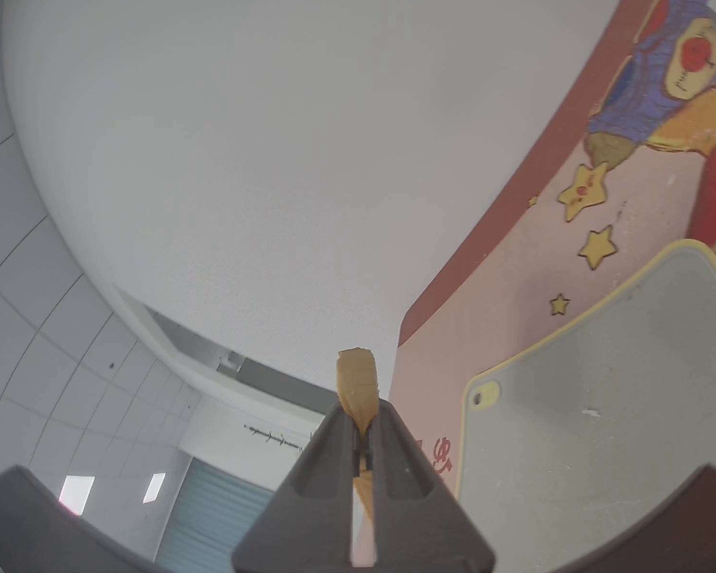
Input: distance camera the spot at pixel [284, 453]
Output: 398.7 centimetres
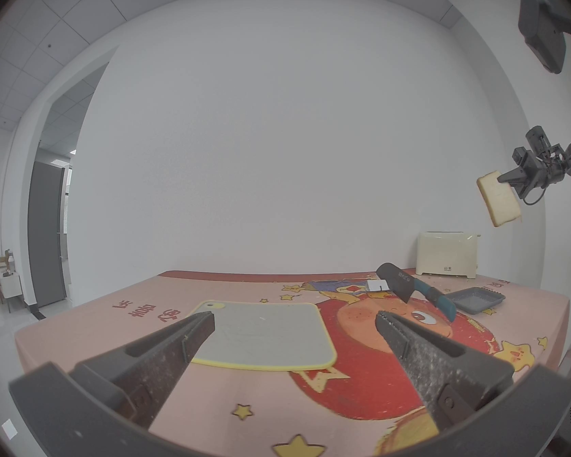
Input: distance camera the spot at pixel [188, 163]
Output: 63.6 centimetres
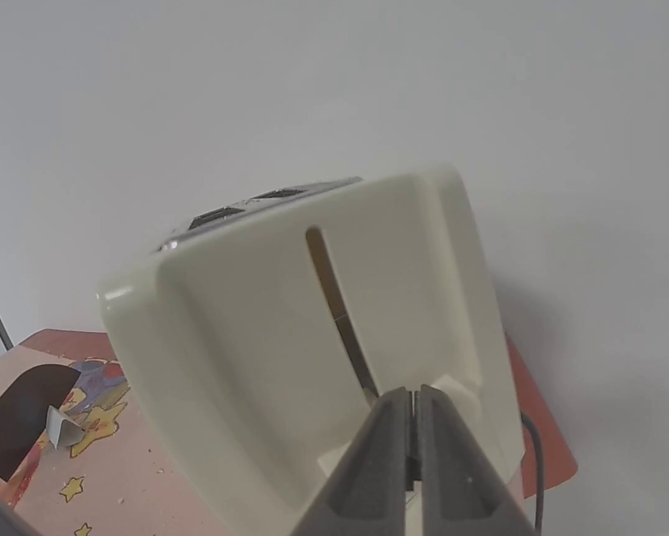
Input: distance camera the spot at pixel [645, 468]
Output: 27.9 centimetres
